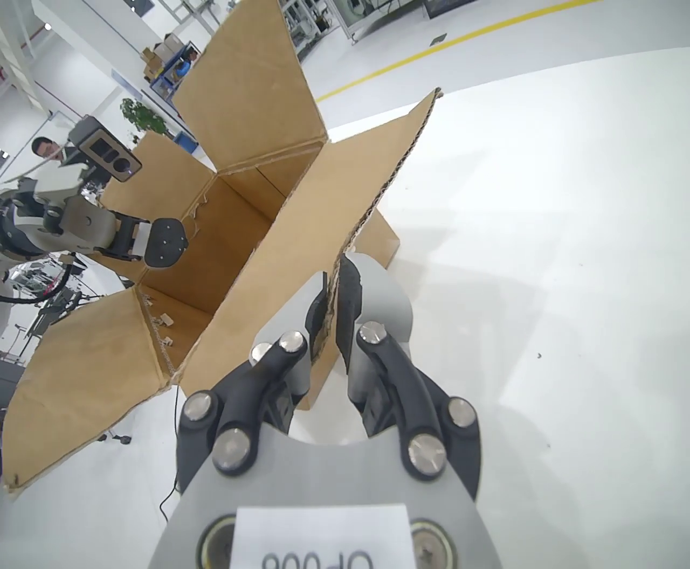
The distance from the camera to the spot at pixel [170, 495] comes out to 117.4 centimeters.
The distance of the spot at pixel [550, 289] from the spot at pixel [552, 17] is about 215.6 centimeters.
The difference in camera distance, the spot at pixel [552, 17] minus the spot at pixel [326, 305], is 117.7 centimeters.
Between the spot at pixel [550, 289] and the spot at pixel [391, 101], the one that lies farther from the camera is the spot at pixel [391, 101].
Of the spot at pixel [267, 216] and the spot at pixel [90, 28], the one nearer the lens is the spot at pixel [267, 216].
